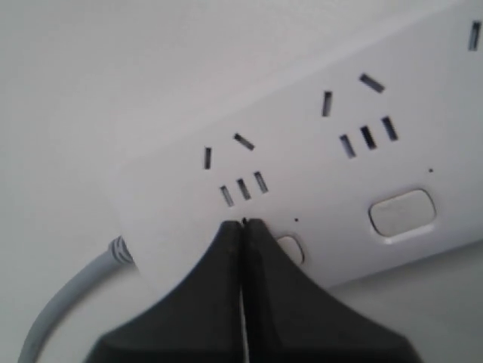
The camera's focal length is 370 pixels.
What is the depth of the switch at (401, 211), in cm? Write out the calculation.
Actual span ~ 1.1 cm
Edge pixels: (396, 196), (408, 230)
Span in the image = sqrt((408 - 396)**2 + (230 - 196)**2) = 36 px
Distance = focal length * actual span / span in the image = 370 * 1.1 / 36 = 11.3 cm
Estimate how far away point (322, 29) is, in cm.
13.5
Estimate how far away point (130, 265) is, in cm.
17.3
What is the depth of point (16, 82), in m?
0.166
